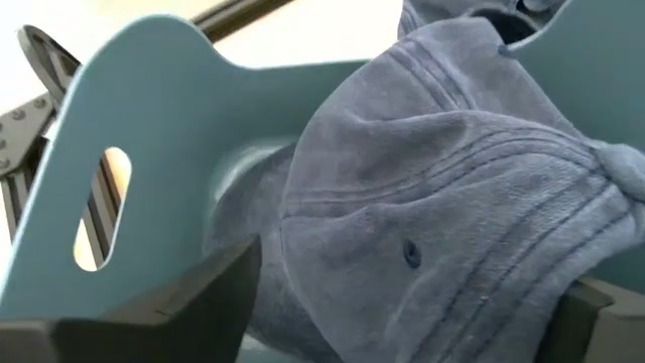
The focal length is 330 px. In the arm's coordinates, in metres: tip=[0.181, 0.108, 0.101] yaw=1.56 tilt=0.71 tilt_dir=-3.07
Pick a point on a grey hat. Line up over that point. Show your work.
Grey hat: at (441, 203)
Where the gripper would land: (355, 241)
Gap right in the image ≈ 0.023 m
Gap up in the image ≈ 0.004 m
Image right, in the arm's axes = (cos(yaw), sin(yaw)) = (cos(1.56), sin(1.56)) = (0.011, 1.000)
Image up, in the arm's axes = (-sin(yaw), cos(yaw)) = (-1.000, 0.011)
Move = gap right · image right + gap up · image up = 0.023 · (0.011, 1.000) + 0.004 · (-1.000, 0.011) = (-0.004, 0.023) m
New position = tip + move = (0.181, 0.108) + (-0.004, 0.023) = (0.177, 0.131) m
Length of the move = √((-0.004)² + 0.023²) = 0.023 m
Lined up before the move (within 0.02 m)? 0.023 ≥ 0.02, so no
